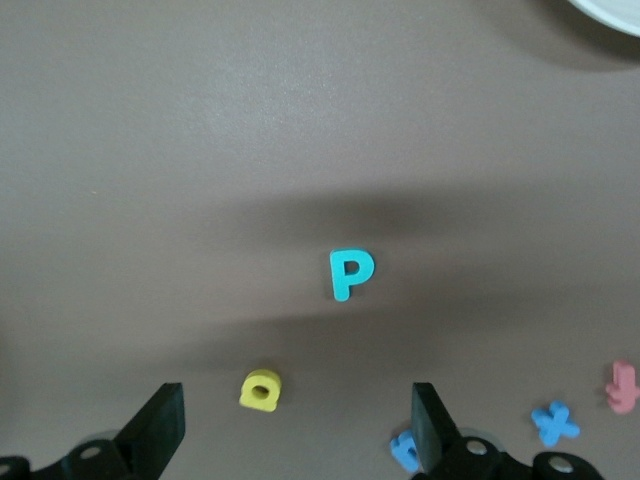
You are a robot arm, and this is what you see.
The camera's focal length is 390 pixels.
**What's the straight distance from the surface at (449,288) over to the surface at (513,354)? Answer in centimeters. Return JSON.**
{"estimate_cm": 6.4}

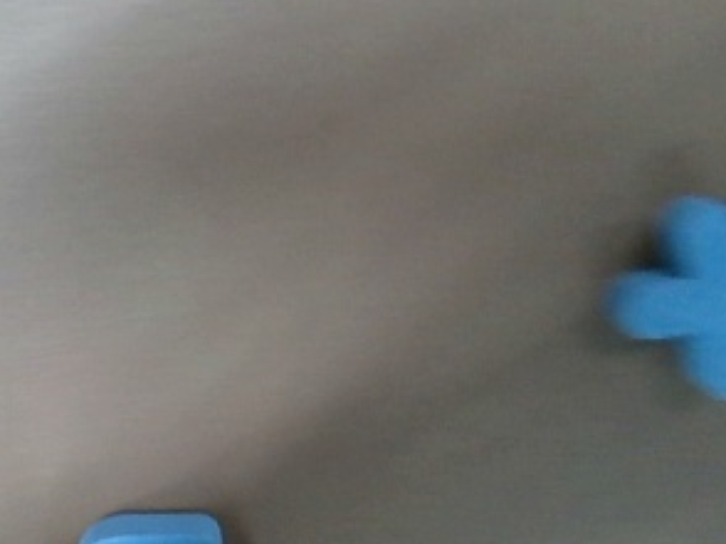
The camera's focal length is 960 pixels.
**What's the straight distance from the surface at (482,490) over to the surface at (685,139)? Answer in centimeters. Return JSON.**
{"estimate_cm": 6.3}

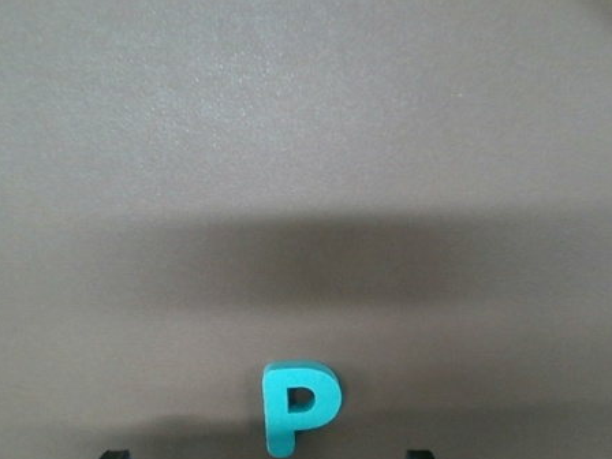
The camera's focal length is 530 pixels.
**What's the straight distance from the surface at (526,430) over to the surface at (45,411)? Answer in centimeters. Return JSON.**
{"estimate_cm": 16.6}

